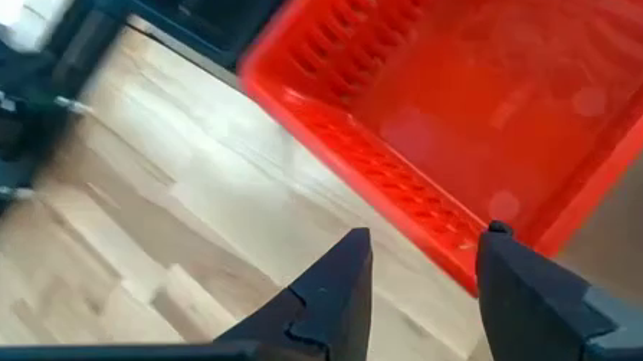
The depth offset of the point at (226,92) relative to the point at (193,42) is 10.2 inches.
From the point at (553,343) to the point at (147,66) it is 19.7 inches.
Along the camera's viewing axis, the point at (553,343) is 2.6 inches out.
Looking through the camera, the point at (255,325) is about 2.5 inches away.
In the depth comparison of the point at (554,332) and the point at (147,66), the closer one is the point at (554,332).
The distance between the lens and the point at (320,202) is 15.1 inches.
